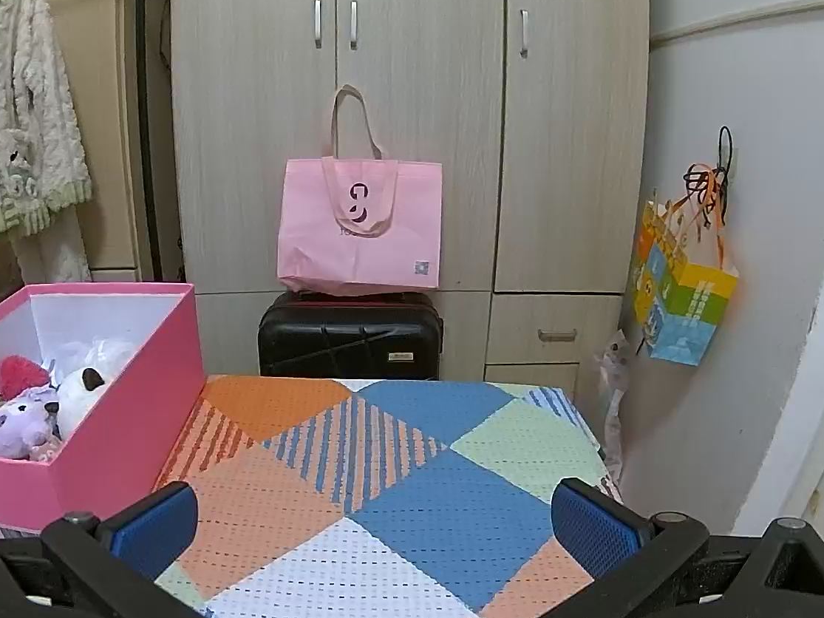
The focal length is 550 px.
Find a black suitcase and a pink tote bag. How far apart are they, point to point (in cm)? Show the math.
Black suitcase: pixel (309, 333), depth ≈ 104.1 cm
Pink tote bag: pixel (358, 223), depth ≈ 105.1 cm
Gap across the image ≈ 23.5 cm
Depth gap = 105.1 - 104.1 = 1.0 cm
Distance = √(gap across the image² + depth gap²) = √(23.5² + 1.0²) = 23.5 cm
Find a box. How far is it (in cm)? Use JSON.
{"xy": [112, 460], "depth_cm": 33.6}
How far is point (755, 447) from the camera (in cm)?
71.7
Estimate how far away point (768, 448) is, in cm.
68.1
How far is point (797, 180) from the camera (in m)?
0.596
